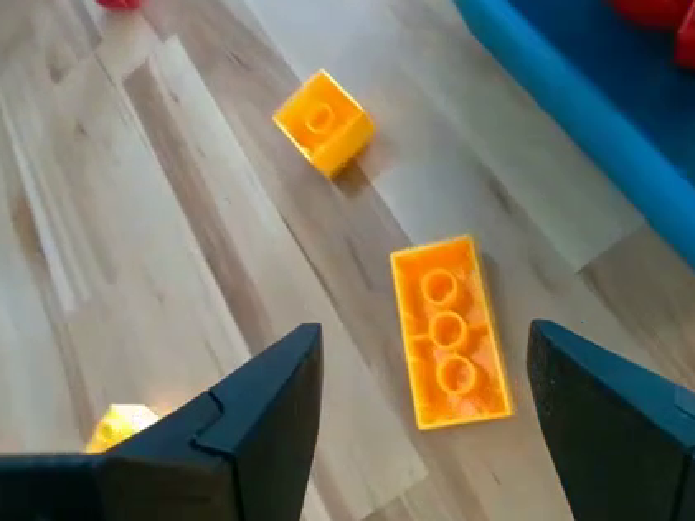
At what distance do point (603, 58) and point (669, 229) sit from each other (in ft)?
0.278

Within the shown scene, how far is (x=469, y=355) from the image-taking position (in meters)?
0.188

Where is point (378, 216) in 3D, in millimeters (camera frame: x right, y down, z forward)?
(14, -19, 237)

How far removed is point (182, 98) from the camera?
30.5 cm

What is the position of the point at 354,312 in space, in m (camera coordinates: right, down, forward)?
(0.003, 0.022, 0.230)

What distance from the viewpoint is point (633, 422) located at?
6.7 cm

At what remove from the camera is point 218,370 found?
24.9 cm

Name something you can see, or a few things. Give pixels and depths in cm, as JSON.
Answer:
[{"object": "orange brick", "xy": [451, 352], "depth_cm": 18.9}, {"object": "small yellow-orange block", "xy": [322, 122], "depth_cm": 24.1}]

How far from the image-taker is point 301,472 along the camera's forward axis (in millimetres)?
88

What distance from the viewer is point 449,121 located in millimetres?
236

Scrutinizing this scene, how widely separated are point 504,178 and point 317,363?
15.0 cm

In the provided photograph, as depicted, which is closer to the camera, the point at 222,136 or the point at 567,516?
the point at 567,516

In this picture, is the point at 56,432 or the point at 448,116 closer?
the point at 448,116

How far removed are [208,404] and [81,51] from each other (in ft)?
1.165

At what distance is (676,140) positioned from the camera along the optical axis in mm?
195

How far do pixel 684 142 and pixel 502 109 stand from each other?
0.236 feet

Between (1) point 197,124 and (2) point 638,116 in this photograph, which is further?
(1) point 197,124

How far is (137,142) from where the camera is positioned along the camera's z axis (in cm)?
31.0
